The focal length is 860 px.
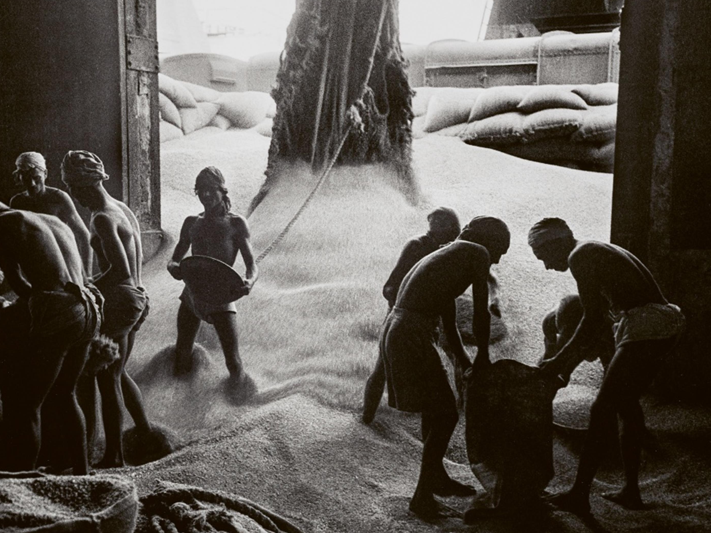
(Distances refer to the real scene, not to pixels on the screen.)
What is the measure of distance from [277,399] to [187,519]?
6.64 ft

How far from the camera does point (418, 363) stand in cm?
414

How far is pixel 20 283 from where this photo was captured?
3.66 meters

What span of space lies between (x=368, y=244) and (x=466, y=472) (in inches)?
111

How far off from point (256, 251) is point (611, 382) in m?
3.85

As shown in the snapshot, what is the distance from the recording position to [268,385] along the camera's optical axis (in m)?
5.64

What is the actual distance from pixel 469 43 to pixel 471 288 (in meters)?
7.43

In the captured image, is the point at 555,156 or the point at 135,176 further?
the point at 555,156

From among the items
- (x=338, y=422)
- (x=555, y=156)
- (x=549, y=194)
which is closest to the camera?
(x=338, y=422)

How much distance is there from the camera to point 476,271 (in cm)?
413

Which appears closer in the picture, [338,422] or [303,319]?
[338,422]

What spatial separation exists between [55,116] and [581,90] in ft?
21.0

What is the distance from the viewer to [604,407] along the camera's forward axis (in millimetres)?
4035

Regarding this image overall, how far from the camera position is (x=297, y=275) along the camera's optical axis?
6872 mm

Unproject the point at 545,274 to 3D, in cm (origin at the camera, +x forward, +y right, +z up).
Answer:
(654, 144, -6)

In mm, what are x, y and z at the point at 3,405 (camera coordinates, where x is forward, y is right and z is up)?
(3724, -1530, -604)

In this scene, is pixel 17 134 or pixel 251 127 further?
pixel 251 127

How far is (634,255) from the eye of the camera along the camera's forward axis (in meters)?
5.10

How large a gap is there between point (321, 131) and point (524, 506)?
5.15 metres

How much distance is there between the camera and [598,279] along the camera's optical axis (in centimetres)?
409

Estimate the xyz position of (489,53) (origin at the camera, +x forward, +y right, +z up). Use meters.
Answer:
(12.62, 1.95, 3.09)

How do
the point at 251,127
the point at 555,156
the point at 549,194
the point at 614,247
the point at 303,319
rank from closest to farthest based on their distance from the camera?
the point at 614,247
the point at 303,319
the point at 549,194
the point at 555,156
the point at 251,127

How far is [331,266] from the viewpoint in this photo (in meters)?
6.89
